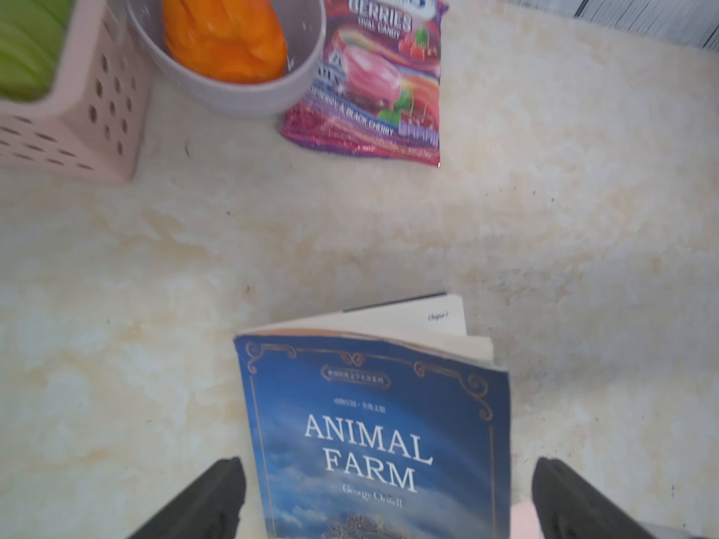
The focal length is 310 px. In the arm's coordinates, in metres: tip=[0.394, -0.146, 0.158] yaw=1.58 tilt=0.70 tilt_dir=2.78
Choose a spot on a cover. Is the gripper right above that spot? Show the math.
Cover: at (377, 446)
Where the gripper would land: (342, 419)
Error right in the image ≈ 0.017 m
Error up in the image ≈ -0.012 m
Image right, in the arm's axes = (cos(yaw), sin(yaw)) = (cos(1.58), sin(1.58)) = (-0.009, 1.000)
Image up, in the arm's axes = (-sin(yaw), cos(yaw)) = (-1.000, -0.009)
Move = error right * image right + error up * image up = 0.017 * (-0.009, 1.000) + (-0.012) * (-1.000, -0.009) = (0.012, 0.017) m
Goal = tip + move = (0.394, -0.146) + (0.012, 0.017) = (0.406, -0.129) m
Distance to move = sqrt(0.012^2 + 0.017^2) = 0.021 m
Lined up (within 0.02 m)? 0.021 >= 0.02, so no
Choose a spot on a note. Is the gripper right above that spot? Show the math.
Note: at (521, 527)
Where the gripper would land: (342, 419)
Error right in the image ≈ 0.169 m
Error up in the image ≈ -0.110 m
Image right, in the arm's axes = (cos(yaw), sin(yaw)) = (cos(1.58), sin(1.58)) = (-0.009, 1.000)
Image up, in the arm's axes = (-sin(yaw), cos(yaw)) = (-1.000, -0.009)
Move = error right * image right + error up * image up = 0.169 * (-0.009, 1.000) + (-0.110) * (-1.000, -0.009) = (0.108, 0.170) m
Goal = tip + move = (0.394, -0.146) + (0.108, 0.170) = (0.502, 0.024) m
Distance to move = sqrt(0.108^2 + 0.170^2) = 0.201 m
Lined up (within 0.02 m)? 0.201 >= 0.02, so no
